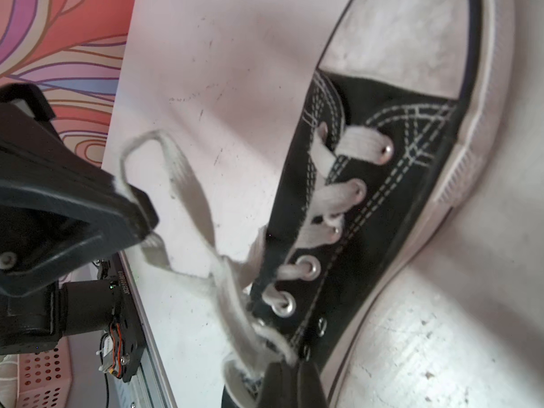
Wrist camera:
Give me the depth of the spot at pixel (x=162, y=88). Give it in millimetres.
385 millimeters from the camera.
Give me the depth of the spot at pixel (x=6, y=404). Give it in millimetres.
554 millimeters from the camera.
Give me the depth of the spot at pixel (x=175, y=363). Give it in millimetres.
309 millimeters from the camera.
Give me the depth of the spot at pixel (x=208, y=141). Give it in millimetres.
285 millimeters from the camera.
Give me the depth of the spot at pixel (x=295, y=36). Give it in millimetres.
201 millimeters from the camera.
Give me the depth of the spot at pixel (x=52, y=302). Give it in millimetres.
386 millimeters from the camera.
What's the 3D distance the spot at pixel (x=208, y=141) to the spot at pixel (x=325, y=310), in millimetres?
roughly 204 millimeters
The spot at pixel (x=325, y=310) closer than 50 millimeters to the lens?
No
